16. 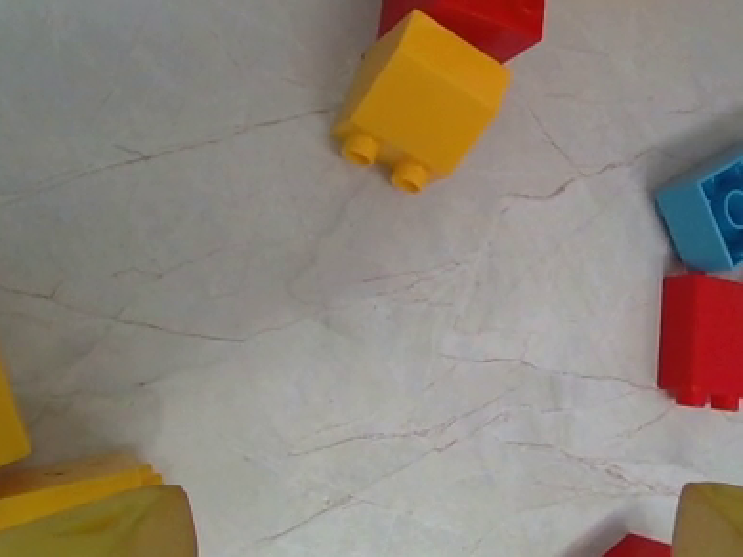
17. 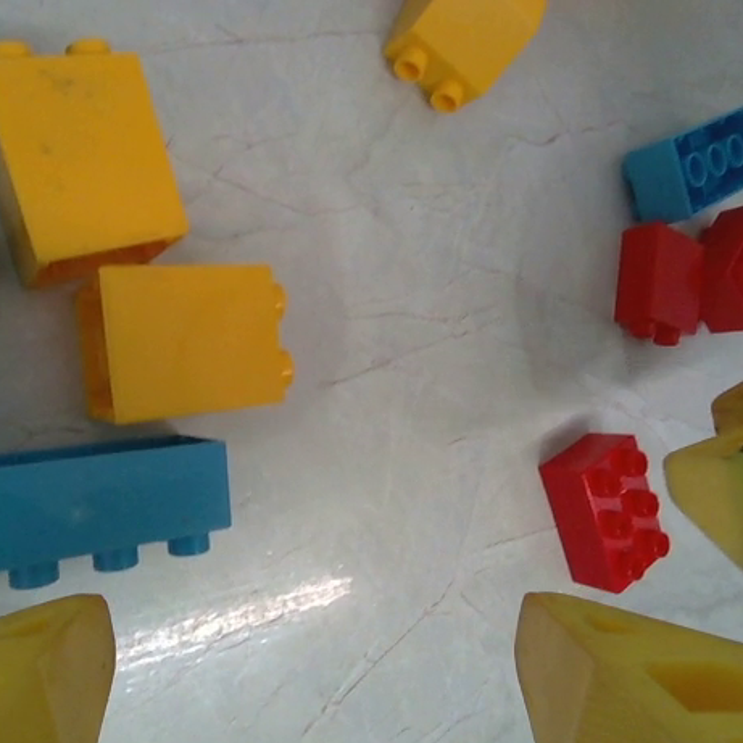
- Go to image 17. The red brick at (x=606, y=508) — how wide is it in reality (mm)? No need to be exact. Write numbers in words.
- thirty-six millimetres
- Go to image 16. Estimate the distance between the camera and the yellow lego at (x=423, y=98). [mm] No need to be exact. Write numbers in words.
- one hundred ninety-one millimetres
